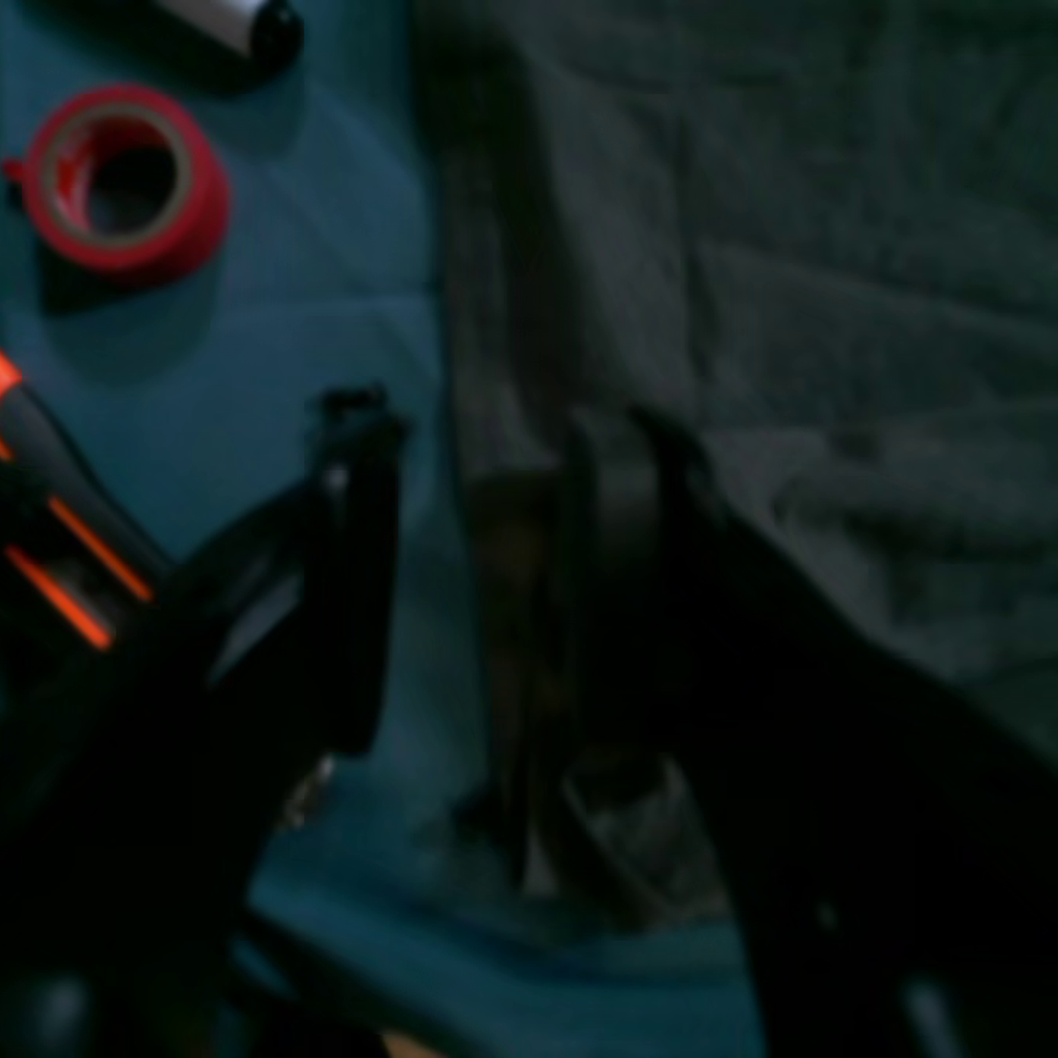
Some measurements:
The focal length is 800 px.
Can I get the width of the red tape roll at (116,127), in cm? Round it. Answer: Somewhere near 5 cm.
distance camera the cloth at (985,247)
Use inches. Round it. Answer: Approximately 8 in.
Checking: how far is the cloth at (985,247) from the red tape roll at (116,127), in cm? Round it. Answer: Straight line: 22 cm.
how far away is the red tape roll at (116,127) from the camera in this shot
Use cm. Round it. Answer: About 20 cm from the camera.
